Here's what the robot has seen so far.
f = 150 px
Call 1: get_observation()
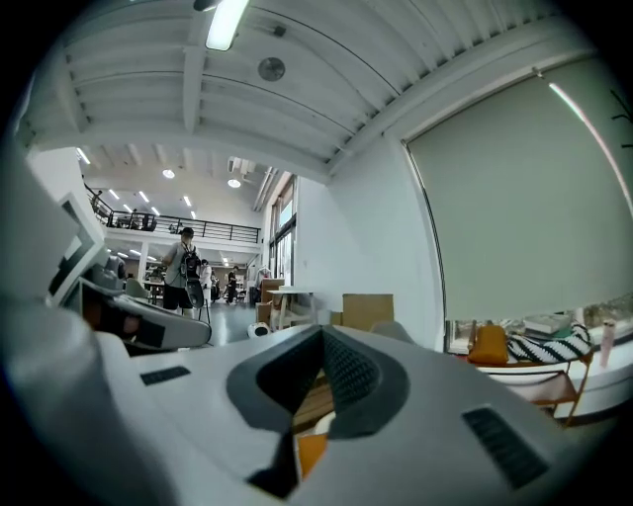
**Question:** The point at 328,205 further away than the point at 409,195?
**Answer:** yep

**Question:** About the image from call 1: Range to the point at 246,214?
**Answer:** 6.31 meters

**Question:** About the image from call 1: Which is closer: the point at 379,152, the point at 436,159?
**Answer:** the point at 436,159

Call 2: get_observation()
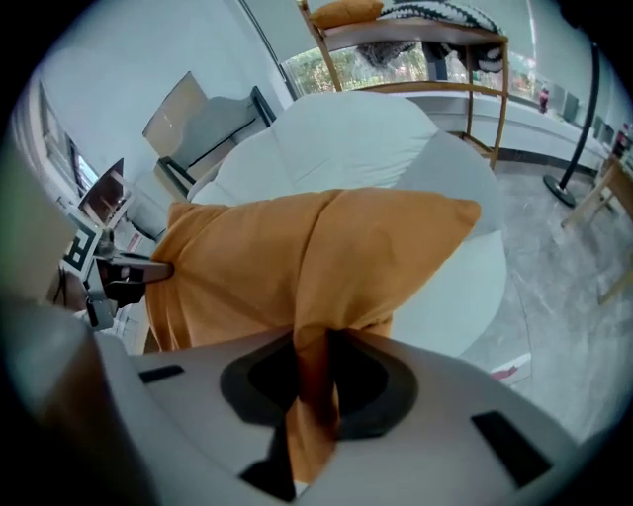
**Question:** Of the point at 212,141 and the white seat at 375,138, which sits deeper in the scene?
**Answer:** the point at 212,141

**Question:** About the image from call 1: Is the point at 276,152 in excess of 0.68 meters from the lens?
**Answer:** yep

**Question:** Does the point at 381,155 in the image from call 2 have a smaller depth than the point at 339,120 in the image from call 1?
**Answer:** yep

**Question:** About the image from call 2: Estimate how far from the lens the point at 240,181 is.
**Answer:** 0.41 meters

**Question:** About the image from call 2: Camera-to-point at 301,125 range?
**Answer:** 0.35 meters

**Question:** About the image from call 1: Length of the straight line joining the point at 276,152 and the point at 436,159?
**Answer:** 1.78 meters

